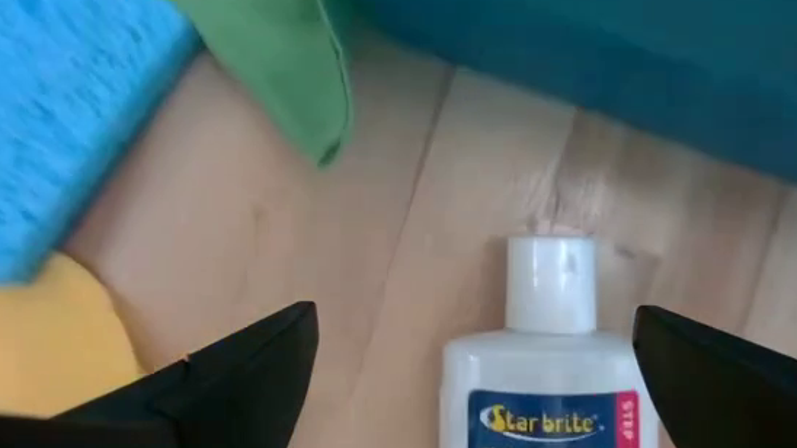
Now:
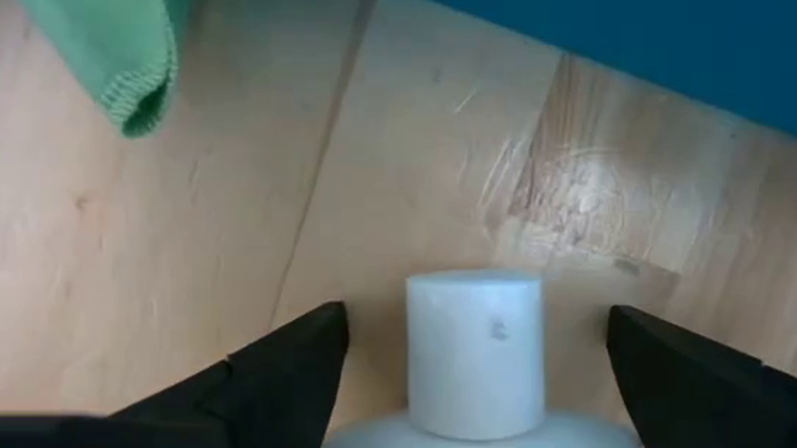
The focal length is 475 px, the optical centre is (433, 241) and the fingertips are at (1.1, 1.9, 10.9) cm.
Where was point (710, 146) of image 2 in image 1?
[680, 172]
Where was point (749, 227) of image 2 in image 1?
[708, 226]
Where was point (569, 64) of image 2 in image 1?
[582, 115]
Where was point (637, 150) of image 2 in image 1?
[629, 174]
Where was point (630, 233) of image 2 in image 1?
[627, 230]
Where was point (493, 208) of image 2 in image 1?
[532, 213]
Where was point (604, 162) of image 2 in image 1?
[607, 182]
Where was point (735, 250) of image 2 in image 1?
[698, 241]
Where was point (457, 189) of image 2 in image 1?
[508, 200]
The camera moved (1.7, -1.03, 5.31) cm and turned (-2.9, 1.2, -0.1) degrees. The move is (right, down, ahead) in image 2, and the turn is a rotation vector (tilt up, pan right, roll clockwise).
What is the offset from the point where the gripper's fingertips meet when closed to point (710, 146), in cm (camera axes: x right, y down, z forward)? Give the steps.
Same point in image 1: (680, 172)
Lens distortion: small
Without the rotation = (680, 172) rotated by (2.9, -1.2, 0.1) degrees = (670, 149)
Shift in x = 670 - 710 = -40 px
Pixels from centre = 670 - 433 = 237 px
Depth = (focal length * move right - pixels from centre * move ahead) / shift = (475 * 1.7 - 237 * 5.31) / (-40) = (807.5 - 1258.47) / (-40) = -450.97 / (-40) = 11.3 cm
Right of the camera = (x - centre x) * depth / focal length = (710 - 433) * 11.3 / 475 = 6.6 cm
Down from the camera = (y - centre y) * depth / focal length = (146 - 241) * 11.3 / 475 = -2.3 cm
Offset = (right, down, depth) - fingertips = (6.6, -2.3, 11.3) - (1.1, 1.9, 10.9) = (5.5, -4.2, 0.4) cm
Would closing now pinch that exact spot? no
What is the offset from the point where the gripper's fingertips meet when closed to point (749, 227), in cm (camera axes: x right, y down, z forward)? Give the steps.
Same point in image 1: (708, 226)
Lens distortion: small
Without the rotation = (708, 226) rotated by (2.9, -1.2, 0.1) degrees = (696, 203)
Shift in x = 696 - 749 = -53 px
Pixels from centre = 696 - 433 = 263 px
Depth = (focal length * move right - pixels from centre * move ahead) / shift = (475 * 1.7 - 263 * 5.31) / (-53) = (807.5 - 1396.53) / (-53) = -589.03 / (-53) = 11.1 cm
Right of the camera = (x - centre x) * depth / focal length = (749 - 433) * 11.1 / 475 = 7.4 cm
Down from the camera = (y - centre y) * depth / focal length = (227 - 241) * 11.1 / 475 = -0.3 cm
Offset = (right, down, depth) - fingertips = (7.4, -0.3, 11.1) - (1.1, 1.9, 10.9) = (6.3, -2.2, 0.2) cm
Would closing now pinch that exact spot? no
